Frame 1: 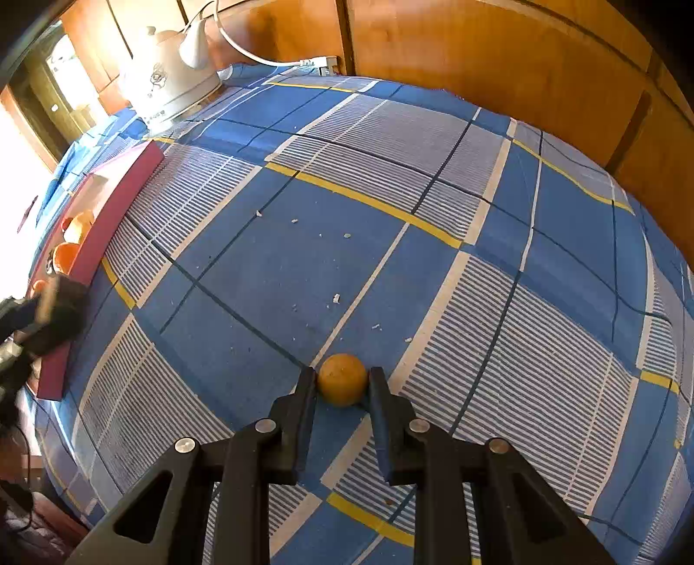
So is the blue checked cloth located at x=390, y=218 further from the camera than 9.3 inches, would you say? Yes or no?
No

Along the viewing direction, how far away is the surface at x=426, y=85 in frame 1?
Around 9.7 inches

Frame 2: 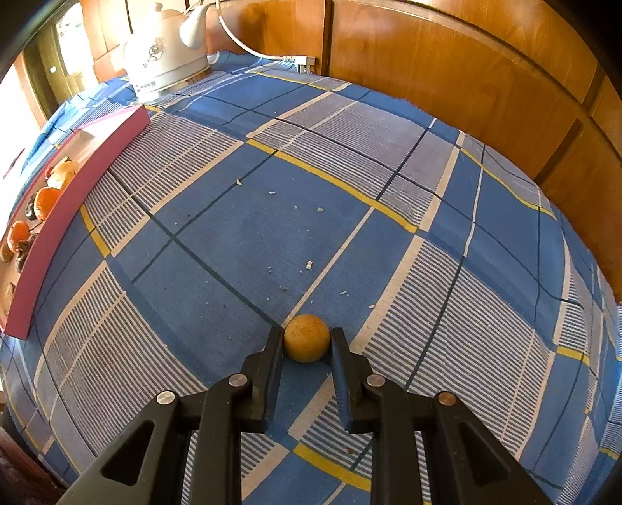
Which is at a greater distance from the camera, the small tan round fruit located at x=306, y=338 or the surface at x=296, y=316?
The surface at x=296, y=316

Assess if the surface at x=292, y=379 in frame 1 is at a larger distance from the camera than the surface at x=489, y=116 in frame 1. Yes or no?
No

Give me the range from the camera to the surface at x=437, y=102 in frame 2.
Around 9.3 inches

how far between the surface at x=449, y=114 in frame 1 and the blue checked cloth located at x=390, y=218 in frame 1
Around 6.3 inches

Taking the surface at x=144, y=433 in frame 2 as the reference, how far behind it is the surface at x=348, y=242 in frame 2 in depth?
Around 4.0 inches

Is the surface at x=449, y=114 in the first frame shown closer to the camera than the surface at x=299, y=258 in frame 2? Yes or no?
No

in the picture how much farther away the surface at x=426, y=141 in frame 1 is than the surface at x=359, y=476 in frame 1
Around 3.2 inches

